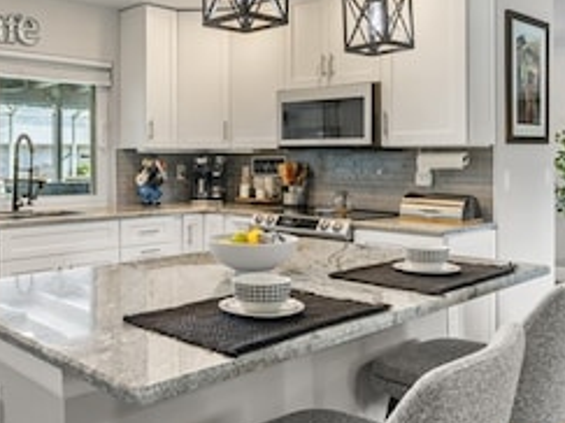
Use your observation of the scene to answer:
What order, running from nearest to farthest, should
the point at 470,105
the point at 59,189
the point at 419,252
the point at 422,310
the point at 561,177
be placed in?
the point at 422,310, the point at 419,252, the point at 470,105, the point at 59,189, the point at 561,177

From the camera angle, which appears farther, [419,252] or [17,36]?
[17,36]

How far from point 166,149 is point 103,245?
3.31ft

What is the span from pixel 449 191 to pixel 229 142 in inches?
64.8

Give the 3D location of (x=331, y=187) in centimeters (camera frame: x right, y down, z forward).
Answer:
(32, -19, 481)

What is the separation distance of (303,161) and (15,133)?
2.10 m

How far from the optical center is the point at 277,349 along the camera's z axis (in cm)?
133

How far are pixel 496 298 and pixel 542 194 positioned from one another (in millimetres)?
888

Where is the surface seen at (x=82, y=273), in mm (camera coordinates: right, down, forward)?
(-648, 195, 2046)

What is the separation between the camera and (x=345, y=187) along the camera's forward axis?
4729 mm

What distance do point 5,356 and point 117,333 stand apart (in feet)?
0.93

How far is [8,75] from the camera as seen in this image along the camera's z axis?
4.22 metres

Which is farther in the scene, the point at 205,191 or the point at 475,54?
the point at 205,191

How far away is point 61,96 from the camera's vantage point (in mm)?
4630

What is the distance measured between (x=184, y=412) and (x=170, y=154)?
3.85 m

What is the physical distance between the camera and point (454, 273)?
2.15m

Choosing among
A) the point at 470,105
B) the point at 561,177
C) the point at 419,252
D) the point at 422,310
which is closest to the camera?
the point at 422,310

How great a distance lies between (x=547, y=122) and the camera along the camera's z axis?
4.39m

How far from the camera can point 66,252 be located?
3.91 metres

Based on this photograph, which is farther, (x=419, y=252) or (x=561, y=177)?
(x=561, y=177)

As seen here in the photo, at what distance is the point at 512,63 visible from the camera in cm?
392

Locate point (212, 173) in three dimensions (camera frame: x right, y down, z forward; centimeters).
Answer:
(-60, -32, 534)

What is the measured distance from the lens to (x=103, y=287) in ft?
6.12
